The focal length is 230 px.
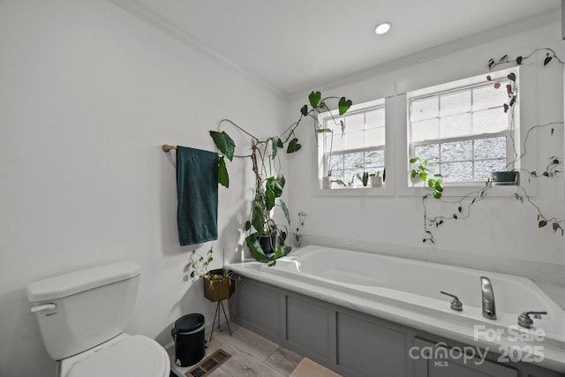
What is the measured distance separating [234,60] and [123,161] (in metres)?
1.45

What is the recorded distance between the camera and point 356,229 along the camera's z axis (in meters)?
2.57

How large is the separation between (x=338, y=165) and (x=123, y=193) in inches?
90.0

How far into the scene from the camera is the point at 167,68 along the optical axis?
182 cm

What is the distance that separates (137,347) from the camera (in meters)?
1.22

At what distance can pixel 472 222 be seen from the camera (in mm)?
1959

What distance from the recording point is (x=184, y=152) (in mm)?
1846

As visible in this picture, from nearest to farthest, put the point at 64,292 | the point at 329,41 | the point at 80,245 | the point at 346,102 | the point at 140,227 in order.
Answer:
the point at 64,292, the point at 80,245, the point at 140,227, the point at 329,41, the point at 346,102

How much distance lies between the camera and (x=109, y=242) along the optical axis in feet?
4.86

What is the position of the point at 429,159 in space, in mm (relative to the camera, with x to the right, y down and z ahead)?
(1468, -291, 2270)

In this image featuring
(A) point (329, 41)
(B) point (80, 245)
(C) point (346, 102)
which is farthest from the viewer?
(C) point (346, 102)

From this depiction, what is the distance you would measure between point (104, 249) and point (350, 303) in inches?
64.0

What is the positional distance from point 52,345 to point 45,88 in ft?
4.41

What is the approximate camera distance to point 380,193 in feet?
7.89

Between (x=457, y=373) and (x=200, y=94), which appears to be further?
(x=200, y=94)

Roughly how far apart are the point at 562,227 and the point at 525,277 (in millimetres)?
448

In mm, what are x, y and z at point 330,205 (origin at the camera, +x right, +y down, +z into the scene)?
(584, 204, 2760)

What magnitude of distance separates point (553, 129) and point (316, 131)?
1996mm

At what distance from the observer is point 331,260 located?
8.46 feet

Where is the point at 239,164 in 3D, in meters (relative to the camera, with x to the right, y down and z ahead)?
(-0.46, -0.26, 2.44)

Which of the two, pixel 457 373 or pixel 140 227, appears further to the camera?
pixel 140 227

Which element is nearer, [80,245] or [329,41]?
[80,245]

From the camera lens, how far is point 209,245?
211 centimetres
